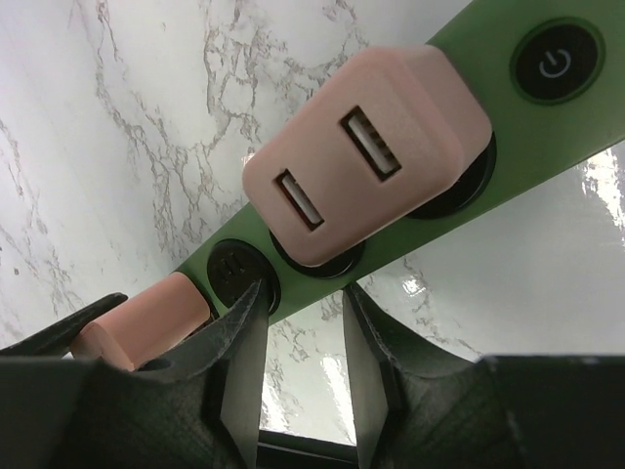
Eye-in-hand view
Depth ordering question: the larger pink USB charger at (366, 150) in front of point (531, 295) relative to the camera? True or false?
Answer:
true
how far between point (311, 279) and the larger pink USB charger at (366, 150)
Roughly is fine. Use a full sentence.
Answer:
Between point (311, 279) and the larger pink USB charger at (366, 150), the distance is 7cm.
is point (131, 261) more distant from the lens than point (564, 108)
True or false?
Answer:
true
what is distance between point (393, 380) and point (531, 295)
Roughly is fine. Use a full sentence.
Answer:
Point (393, 380) and point (531, 295) are 10cm apart.
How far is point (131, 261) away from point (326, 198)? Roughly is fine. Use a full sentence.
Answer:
The segment joining point (131, 261) and point (326, 198) has a length of 20cm.
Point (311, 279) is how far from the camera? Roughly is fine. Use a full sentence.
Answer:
The depth of point (311, 279) is 14cm.
